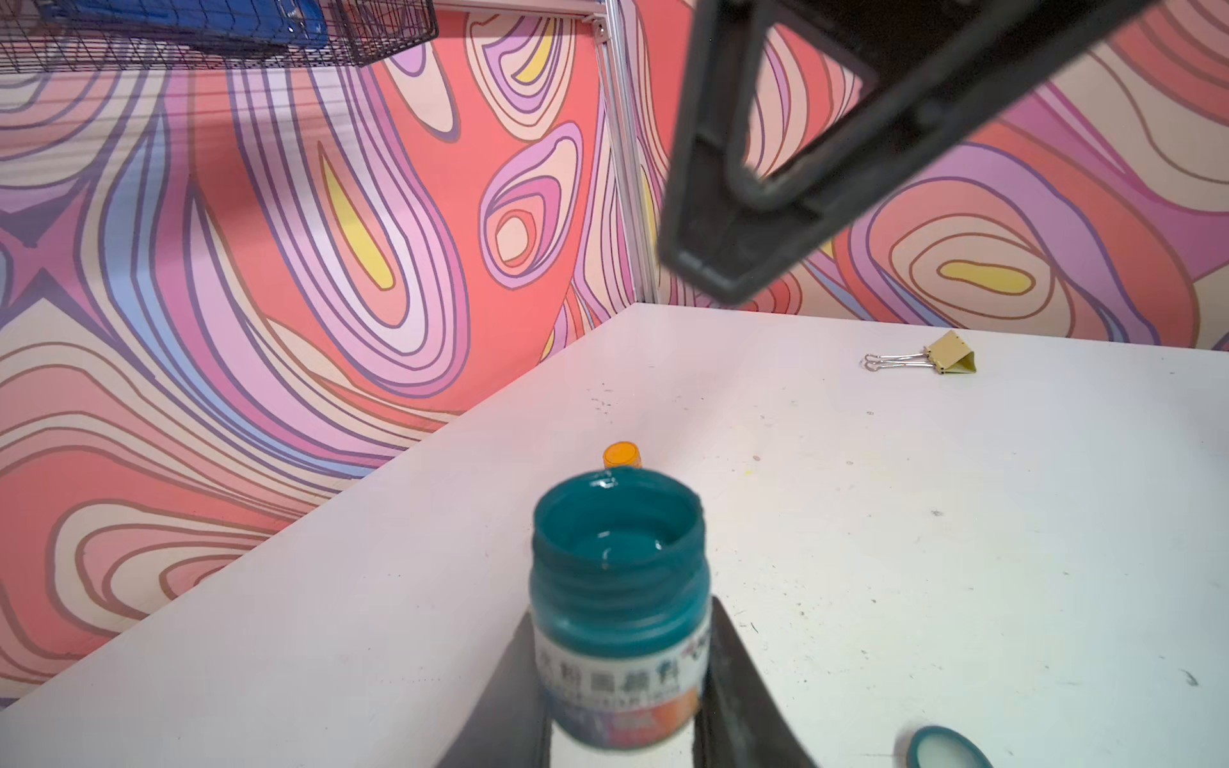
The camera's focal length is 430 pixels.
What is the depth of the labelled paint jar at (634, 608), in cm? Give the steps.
Real size ≈ 2.9 cm
Endpoints: (532, 608), (710, 608)
Apparent size = 710 - 532 = 178 px
Distance from the camera = focal length × real size / apparent size = 430 × 2.9 / 178 = 7.0 cm
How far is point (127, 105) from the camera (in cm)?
34.5
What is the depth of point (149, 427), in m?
0.374
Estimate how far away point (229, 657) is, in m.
0.323
